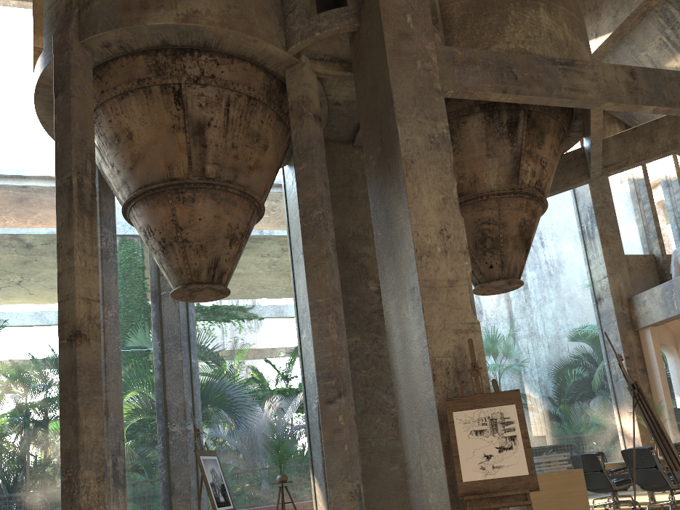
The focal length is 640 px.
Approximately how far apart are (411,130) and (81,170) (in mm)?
3753

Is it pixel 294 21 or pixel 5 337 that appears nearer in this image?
pixel 294 21

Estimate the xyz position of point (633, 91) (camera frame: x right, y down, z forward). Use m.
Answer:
(4.27, -2.34, 9.62)

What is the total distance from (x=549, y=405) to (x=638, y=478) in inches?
1856

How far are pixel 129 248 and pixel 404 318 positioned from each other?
4180 centimetres

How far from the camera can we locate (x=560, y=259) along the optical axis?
189ft

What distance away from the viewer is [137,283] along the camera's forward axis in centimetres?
4504

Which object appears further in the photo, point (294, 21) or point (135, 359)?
point (135, 359)

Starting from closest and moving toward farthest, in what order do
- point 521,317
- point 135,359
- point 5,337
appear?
point 5,337 < point 135,359 < point 521,317

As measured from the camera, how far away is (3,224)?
4593 cm

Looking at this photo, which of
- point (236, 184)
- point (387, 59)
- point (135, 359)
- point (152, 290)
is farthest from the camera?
point (135, 359)

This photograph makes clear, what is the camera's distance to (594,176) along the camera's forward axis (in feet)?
38.4

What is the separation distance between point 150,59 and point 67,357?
3.87 meters

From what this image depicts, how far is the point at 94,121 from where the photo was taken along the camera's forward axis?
7932 mm

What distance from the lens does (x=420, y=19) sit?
7769 mm

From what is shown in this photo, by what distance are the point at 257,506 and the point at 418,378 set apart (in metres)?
38.5

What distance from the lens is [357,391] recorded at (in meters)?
9.81

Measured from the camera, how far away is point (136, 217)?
29.2 feet

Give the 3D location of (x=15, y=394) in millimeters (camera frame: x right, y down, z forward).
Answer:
(-18103, 7786, 35204)

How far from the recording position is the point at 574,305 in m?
57.0

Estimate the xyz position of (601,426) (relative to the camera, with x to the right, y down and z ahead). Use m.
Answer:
(20.37, 13.21, 47.96)

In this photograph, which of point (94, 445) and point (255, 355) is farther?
point (255, 355)

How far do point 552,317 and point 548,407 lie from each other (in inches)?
302
